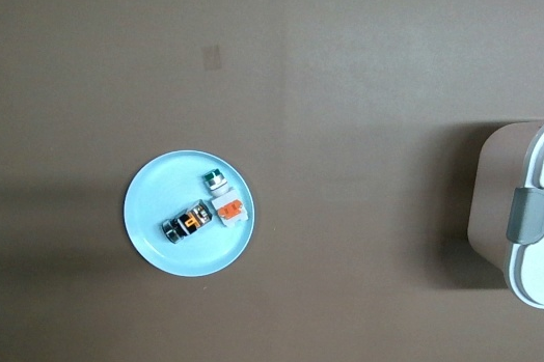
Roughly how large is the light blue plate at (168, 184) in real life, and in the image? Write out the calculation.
Real size ≈ 18.5 cm
Edges: (124, 213), (253, 213)
Apparent size = 253 − 124 = 129 px
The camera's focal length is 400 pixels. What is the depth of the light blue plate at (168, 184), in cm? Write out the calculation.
Depth = focal length × real size ÷ apparent size = 400 × 18.5 ÷ 129 = 57.4 cm
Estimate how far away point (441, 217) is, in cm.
60.1
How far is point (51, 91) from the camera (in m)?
0.533
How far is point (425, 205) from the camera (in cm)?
59.5
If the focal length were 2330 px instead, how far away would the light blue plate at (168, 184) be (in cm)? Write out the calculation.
Depth = focal length × real size ÷ apparent size = 2330 × 18.5 ÷ 129 = 334.1 cm
